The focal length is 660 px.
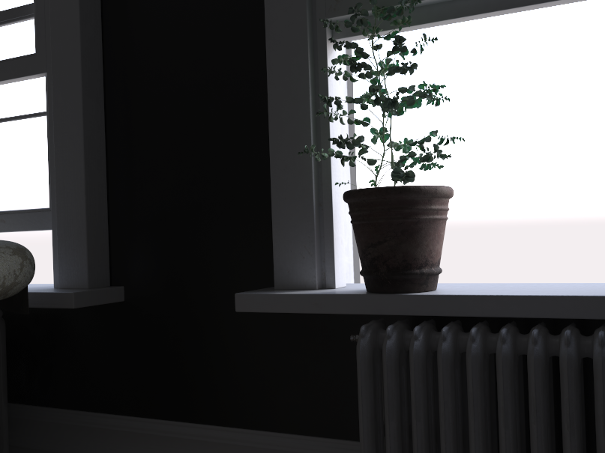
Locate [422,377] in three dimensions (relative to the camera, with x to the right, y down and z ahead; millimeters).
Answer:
(363, 458, 1998)

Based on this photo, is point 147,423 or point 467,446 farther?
point 147,423

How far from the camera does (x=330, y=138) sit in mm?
2062

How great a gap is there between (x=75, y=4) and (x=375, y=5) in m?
1.47

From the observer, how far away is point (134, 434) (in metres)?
2.96

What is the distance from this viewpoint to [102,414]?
307cm

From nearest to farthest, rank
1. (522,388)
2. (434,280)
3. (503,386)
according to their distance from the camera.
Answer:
(503,386) → (522,388) → (434,280)

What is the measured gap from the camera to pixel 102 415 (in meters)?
3.07

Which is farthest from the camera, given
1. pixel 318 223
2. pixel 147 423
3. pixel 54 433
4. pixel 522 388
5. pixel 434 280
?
pixel 54 433

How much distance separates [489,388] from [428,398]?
0.64ft

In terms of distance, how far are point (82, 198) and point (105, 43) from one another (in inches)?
28.4

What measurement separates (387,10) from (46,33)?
5.66 ft

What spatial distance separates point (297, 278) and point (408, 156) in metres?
0.64

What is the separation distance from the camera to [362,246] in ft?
7.18

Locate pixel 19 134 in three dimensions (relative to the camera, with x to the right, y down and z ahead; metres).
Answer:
(-1.38, -0.45, 3.28)

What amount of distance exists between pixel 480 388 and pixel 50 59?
237 cm

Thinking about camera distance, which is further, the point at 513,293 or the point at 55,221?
the point at 55,221

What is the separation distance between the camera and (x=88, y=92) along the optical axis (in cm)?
298

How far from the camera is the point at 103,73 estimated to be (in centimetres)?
307

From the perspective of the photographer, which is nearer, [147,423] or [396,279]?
[396,279]

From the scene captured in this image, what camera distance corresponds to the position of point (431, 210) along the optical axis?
2.11 meters

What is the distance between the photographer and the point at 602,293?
190cm

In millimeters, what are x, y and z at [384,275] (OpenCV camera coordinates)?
(265, 156, 2126)
